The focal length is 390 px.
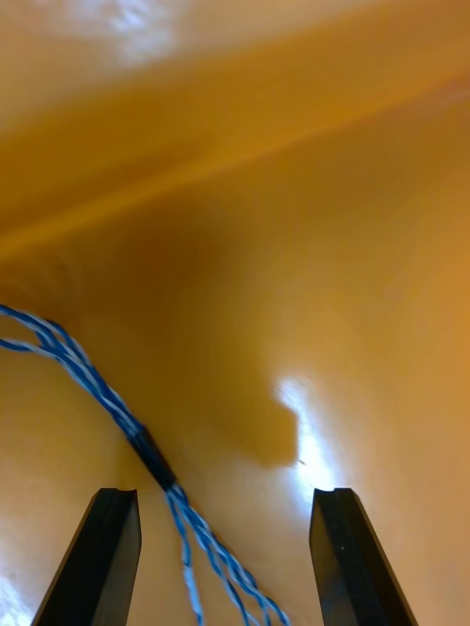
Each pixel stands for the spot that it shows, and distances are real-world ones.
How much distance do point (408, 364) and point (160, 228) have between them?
0.087m

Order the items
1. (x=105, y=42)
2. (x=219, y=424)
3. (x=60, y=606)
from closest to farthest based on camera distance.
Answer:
(x=60, y=606)
(x=105, y=42)
(x=219, y=424)

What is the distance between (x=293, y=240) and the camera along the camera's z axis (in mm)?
107

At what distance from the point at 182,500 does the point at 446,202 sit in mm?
119

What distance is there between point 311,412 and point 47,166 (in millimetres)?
100

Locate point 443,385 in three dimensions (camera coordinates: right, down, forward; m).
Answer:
(0.072, 0.024, 0.127)

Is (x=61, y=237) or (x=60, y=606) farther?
(x=61, y=237)

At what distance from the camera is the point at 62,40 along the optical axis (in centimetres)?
8.8

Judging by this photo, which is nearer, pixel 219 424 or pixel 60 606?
pixel 60 606

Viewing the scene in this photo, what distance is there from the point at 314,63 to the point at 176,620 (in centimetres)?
17.3

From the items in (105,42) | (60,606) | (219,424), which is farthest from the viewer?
(219,424)

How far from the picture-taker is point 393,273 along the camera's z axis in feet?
0.378

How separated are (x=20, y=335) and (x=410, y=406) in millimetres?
120

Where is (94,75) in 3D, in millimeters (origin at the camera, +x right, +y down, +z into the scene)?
(-31, -56, 91)

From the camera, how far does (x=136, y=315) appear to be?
104 mm

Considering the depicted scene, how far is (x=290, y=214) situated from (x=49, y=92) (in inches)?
2.60

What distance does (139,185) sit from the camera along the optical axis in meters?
0.098

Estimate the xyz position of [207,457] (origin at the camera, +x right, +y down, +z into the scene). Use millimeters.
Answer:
(-6, 44, 116)

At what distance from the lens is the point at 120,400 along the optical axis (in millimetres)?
108

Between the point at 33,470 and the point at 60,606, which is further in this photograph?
the point at 33,470

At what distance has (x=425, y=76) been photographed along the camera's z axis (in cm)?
10.5

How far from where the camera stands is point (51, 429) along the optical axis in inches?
4.15

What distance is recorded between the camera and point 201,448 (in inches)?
4.54
